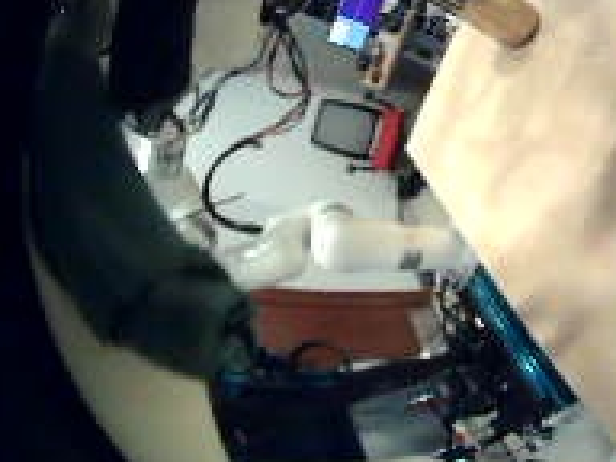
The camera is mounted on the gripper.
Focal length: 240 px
**From the viewpoint of this shot, is the surface at [604, 43] under 5 cm away? Answer in JSON.**
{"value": false}

**From the viewpoint of this shot, is the surface at [511, 168] under 14 cm away? Answer in JSON.**
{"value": false}

**From the viewpoint of this shot, is the surface at [316, 126] under 100 cm away? Answer in JSON.**
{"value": false}

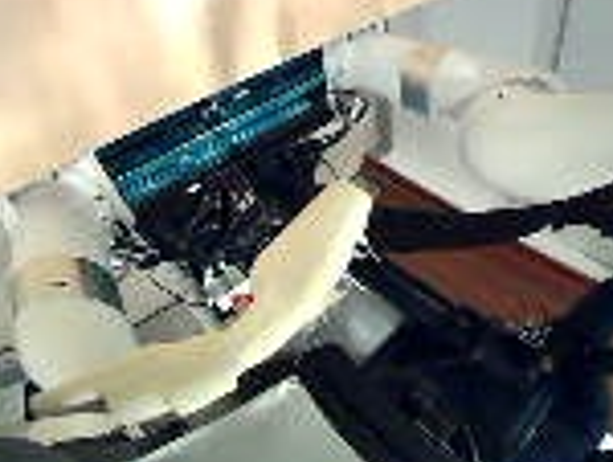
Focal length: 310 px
**From the viewpoint of this shot, is the surface at [361, 87] under 90 cm away? Answer in JSON.**
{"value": true}

**From the viewpoint of this shot, is the surface at [541, 141] under 34 cm away? Answer in JSON.**
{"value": true}

**From the viewpoint of this shot, is the surface at [496, 18] under 40 cm away? Answer in JSON.**
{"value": false}

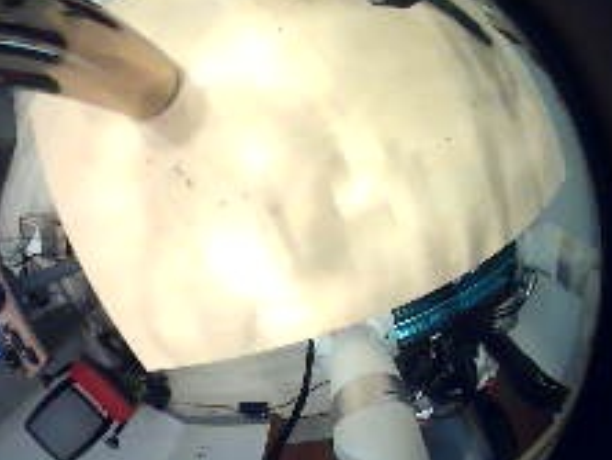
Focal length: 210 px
**From the viewpoint of this shot, is the surface at [310, 224] under 39 cm away? Answer in JSON.**
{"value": true}

**From the viewpoint of this shot, is the surface at [199, 359] under 10 cm away? Answer in JSON.**
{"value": false}

**From the viewpoint of this shot, is the surface at [186, 152] under 40 cm away? Answer in JSON.**
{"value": true}

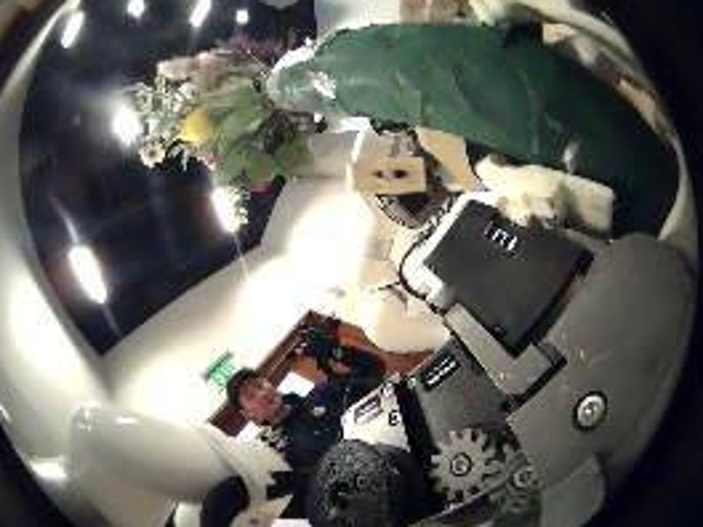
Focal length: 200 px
**From the viewpoint of this shot, is the surface at [246, 392] under 30 cm away? Answer in JSON.**
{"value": false}

**From the viewpoint of this shot, is the surface at [299, 424] under 30 cm away? Answer in JSON.**
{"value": false}

**From the viewpoint of this shot, is the surface at [251, 312] under 100 cm away? Answer in JSON.**
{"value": false}

